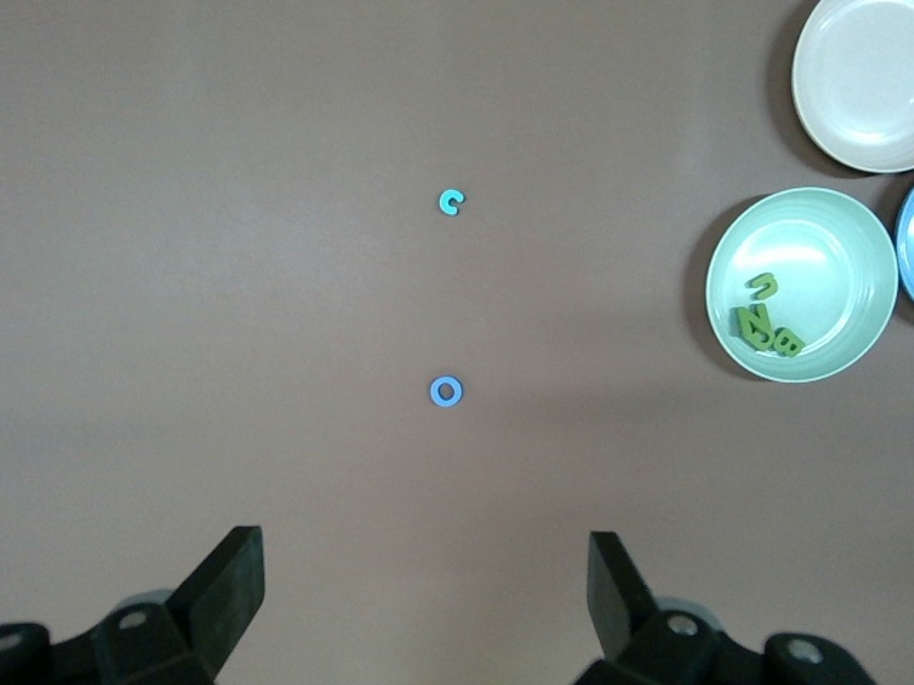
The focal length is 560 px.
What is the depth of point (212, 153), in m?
0.557
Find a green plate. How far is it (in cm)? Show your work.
Pixel: (826, 250)
Opposite edges: (730, 356), (873, 214)
Span in pixels = √((873 - 730)² + (356 - 214)²) = 202 px
True span ≈ 19.8 cm
Depth = focal length × true span / span in pixels = 560 × 19.8 / 202 = 54.9 cm
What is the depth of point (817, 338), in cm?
58.8
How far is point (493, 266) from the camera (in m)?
0.577
